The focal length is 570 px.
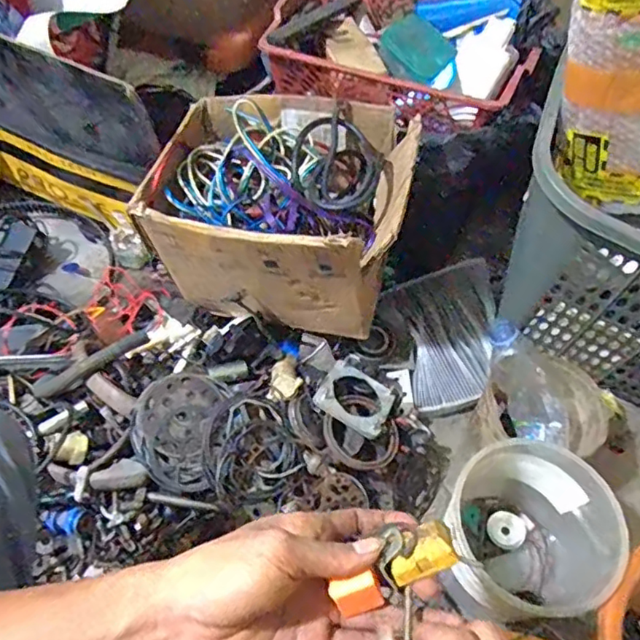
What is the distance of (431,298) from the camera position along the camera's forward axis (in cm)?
84.7

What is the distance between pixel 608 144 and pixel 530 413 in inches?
12.84

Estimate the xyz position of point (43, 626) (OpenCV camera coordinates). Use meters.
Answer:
(-0.138, 0.153, 0.285)

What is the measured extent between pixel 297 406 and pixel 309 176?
0.920ft

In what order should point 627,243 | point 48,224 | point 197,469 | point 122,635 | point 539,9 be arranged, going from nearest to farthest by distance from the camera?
point 122,635 < point 627,243 < point 197,469 < point 539,9 < point 48,224

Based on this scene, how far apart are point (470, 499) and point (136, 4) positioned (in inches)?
29.78

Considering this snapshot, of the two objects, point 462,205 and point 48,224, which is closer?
point 462,205

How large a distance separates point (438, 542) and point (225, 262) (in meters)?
0.422

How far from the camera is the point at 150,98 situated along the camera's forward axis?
33.32 inches

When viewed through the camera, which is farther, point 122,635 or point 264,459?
point 264,459

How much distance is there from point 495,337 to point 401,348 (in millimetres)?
133

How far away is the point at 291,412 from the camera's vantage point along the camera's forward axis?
0.672 meters

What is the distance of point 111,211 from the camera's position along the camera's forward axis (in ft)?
2.924

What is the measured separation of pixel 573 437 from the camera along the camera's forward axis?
0.733m

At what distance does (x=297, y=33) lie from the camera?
0.773 metres

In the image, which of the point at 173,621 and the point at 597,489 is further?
the point at 597,489

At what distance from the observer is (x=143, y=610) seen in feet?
0.958

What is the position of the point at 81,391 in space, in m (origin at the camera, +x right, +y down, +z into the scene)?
(-0.292, 0.087, 0.700)

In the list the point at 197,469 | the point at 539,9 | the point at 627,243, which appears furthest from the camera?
the point at 539,9

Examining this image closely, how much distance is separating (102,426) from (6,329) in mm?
205

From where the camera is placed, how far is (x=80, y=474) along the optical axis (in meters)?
0.629

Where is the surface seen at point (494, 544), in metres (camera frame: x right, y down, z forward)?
(0.210, 0.269, 0.687)

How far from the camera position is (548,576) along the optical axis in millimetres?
683
